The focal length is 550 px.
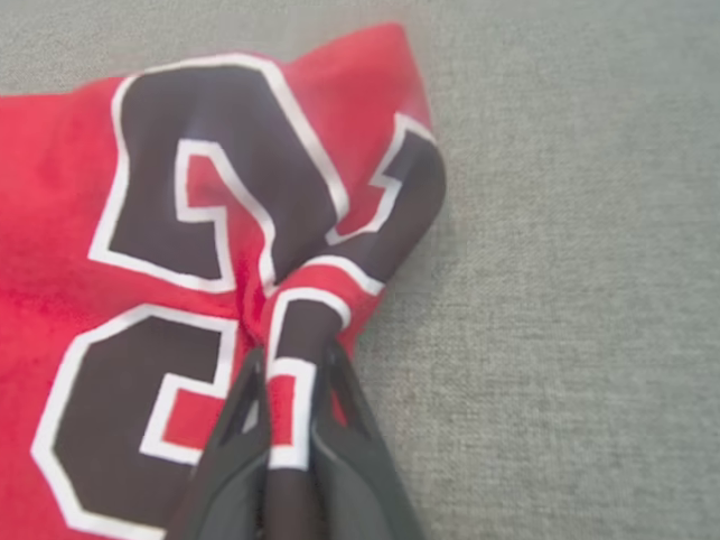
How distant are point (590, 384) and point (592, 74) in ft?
0.27

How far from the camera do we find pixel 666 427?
0.10 m

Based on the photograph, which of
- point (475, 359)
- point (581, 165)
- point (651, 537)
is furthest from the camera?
point (581, 165)

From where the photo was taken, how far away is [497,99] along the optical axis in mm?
149

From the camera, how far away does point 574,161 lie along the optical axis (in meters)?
0.13

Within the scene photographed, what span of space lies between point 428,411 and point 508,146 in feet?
0.23

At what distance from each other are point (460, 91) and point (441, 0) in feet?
0.15

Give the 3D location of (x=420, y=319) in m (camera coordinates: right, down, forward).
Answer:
(0.012, 0.011, 0.117)

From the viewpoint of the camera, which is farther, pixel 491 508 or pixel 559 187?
pixel 559 187

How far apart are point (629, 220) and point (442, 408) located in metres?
0.06

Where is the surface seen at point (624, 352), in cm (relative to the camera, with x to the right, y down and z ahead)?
(4.8, 1.5, 10.7)

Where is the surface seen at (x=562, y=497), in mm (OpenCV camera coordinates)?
(34, 39, 95)

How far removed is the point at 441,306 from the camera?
0.12 m

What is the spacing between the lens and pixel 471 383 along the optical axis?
0.11m

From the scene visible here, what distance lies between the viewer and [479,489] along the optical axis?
98 mm

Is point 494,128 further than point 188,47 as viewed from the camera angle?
No

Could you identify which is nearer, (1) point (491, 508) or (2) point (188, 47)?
(1) point (491, 508)

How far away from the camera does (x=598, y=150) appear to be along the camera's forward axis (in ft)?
0.44

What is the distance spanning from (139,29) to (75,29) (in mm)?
38

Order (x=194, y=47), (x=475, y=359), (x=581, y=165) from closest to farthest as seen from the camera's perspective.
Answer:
(x=475, y=359), (x=581, y=165), (x=194, y=47)

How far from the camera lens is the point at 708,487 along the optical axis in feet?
0.30

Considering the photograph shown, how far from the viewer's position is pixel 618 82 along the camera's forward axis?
0.14 m

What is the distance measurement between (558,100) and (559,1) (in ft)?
0.14
